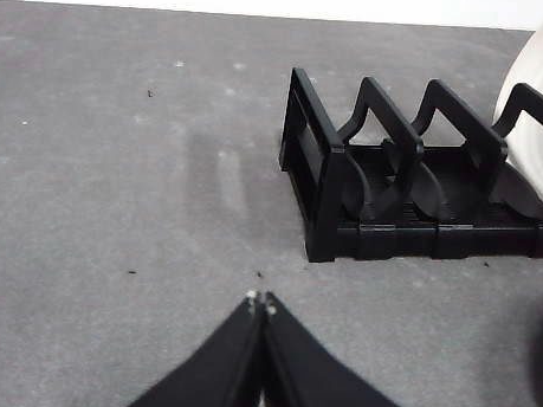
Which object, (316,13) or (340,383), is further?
(316,13)

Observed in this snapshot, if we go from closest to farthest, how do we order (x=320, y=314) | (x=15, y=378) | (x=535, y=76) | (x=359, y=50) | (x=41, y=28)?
1. (x=15, y=378)
2. (x=320, y=314)
3. (x=535, y=76)
4. (x=41, y=28)
5. (x=359, y=50)

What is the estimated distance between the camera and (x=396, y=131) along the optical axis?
328mm

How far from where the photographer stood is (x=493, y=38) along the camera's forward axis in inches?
30.18

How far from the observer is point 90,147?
40.6cm

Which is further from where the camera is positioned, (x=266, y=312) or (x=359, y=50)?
(x=359, y=50)

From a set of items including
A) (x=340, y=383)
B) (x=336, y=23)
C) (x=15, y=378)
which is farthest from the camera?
(x=336, y=23)

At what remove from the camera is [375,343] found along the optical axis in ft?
0.920

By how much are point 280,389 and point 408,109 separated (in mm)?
481

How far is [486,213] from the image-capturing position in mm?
365

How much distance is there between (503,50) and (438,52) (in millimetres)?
101

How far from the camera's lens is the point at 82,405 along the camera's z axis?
0.233m

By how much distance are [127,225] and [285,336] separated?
249 millimetres

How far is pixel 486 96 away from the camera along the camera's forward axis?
1.927 feet

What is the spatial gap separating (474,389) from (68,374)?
0.632 ft

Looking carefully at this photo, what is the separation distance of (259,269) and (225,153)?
0.134 meters

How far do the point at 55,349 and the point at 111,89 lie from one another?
299 mm

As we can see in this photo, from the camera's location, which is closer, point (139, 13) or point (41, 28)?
point (41, 28)

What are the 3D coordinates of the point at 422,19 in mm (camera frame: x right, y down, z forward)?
(222, -271, 797)

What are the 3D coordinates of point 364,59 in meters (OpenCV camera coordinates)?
(0.111, -0.171, 0.640)

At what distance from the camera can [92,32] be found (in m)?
0.613

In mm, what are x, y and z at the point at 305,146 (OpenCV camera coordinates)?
(23, -39, 363)

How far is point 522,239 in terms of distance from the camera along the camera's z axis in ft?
1.141
